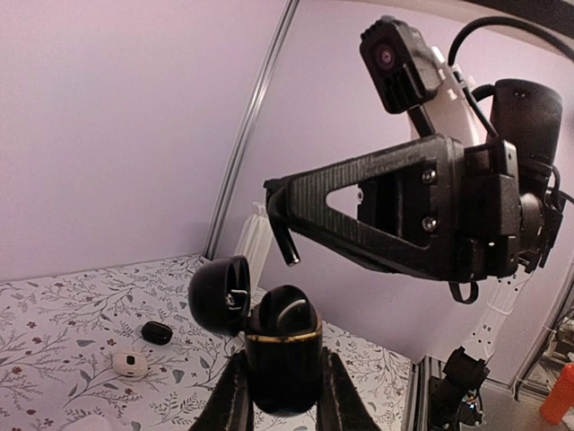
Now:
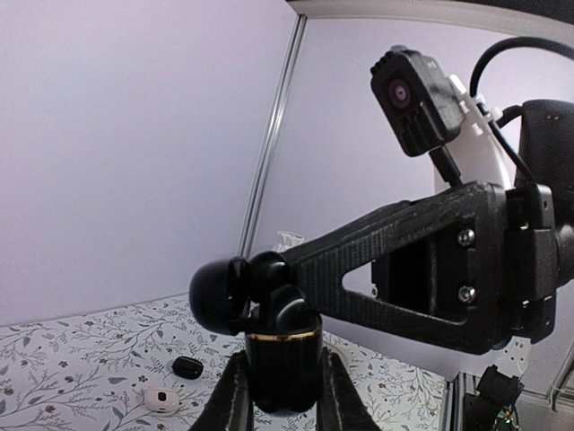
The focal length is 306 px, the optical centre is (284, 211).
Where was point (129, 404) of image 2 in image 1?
[97, 367]
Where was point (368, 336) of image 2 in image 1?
[336, 313]
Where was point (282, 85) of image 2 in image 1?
[269, 59]
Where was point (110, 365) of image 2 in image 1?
[79, 328]
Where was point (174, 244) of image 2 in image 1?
[148, 209]
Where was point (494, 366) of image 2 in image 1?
[462, 348]
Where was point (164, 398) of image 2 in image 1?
[133, 362]
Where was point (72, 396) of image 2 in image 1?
[39, 357]
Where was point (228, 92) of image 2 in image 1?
[215, 61]
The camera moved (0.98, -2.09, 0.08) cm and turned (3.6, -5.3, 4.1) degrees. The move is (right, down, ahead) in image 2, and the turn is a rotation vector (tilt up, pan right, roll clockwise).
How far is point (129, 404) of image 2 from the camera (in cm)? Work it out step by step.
Match in image 1: (97, 367)
Lens distortion: too large to triangulate
Estimated depth ≈ 35.6 cm
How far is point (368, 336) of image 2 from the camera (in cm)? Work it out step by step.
Match in image 1: (336, 313)
Lens distortion: too large to triangulate
Estimated depth ≈ 76.2 cm
